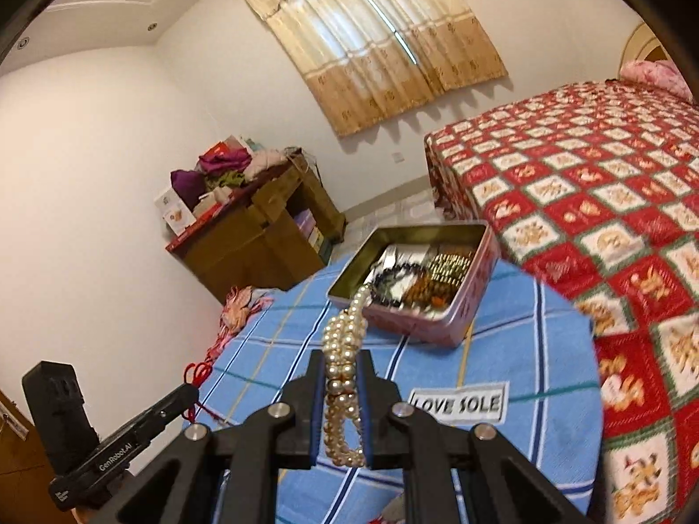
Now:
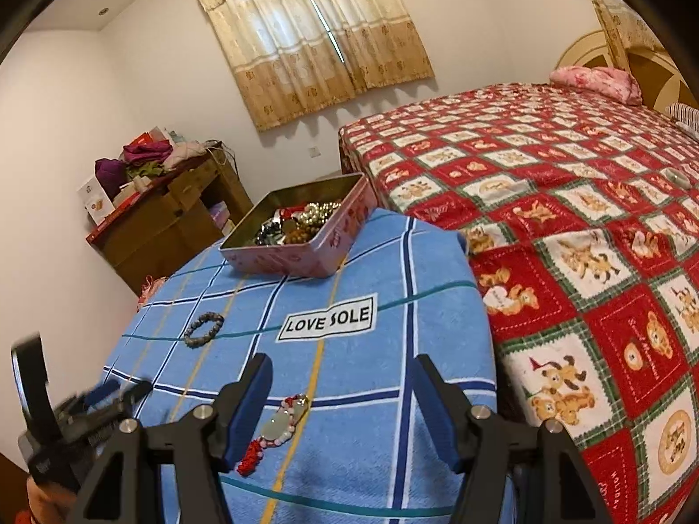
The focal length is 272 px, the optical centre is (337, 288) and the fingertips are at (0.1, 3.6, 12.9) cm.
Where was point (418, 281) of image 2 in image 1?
[550, 376]
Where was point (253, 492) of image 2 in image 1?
out of view
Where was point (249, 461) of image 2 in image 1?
out of view
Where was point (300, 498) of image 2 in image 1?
out of view
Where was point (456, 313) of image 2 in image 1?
[581, 419]
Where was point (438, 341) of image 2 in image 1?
[562, 446]
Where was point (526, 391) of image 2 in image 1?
[614, 487]
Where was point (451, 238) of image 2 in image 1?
[584, 327]
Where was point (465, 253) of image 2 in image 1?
[591, 338]
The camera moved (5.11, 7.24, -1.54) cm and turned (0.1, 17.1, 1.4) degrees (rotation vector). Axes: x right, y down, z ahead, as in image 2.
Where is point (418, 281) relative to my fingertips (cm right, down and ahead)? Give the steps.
In image 1: (550, 376)
Lens distortion: too large to triangulate
Estimated depth ≈ 21.6 cm
Right of the camera ≈ 6.7 cm
Down from the camera ≈ -0.6 cm
Offset = (right, down, depth) − fingertips = (6.7, -0.6, 21.6) − (0.1, 3.6, 12.9) = (6.6, -4.2, 8.7) cm
Between the fingers? no
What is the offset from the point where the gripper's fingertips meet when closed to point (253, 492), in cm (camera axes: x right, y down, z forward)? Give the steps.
In image 1: out of view, so can't triangulate
Estimated depth ≈ 14.1 cm
Right of the camera ≈ -5.8 cm
Down from the camera ≈ 14.0 cm
Offset = (right, down, depth) − fingertips = (-5.8, 14.0, 14.1) − (0.1, 3.6, 12.9) = (-5.9, 10.4, 1.2) cm
Between the fingers? no
